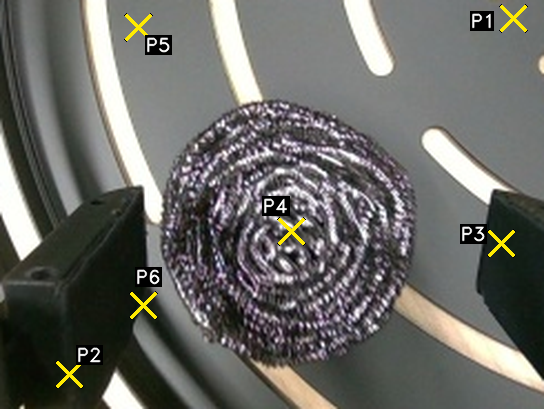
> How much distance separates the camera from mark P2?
Mark P2 sits about 67 millimeters away.
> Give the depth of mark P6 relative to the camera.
Somewhere near 147 millimeters.
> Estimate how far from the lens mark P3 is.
Mark P3 sits about 94 millimeters away.
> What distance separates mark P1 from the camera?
It's about 141 millimeters away.
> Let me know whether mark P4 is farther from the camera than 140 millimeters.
Nope
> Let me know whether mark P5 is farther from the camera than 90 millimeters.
Yep
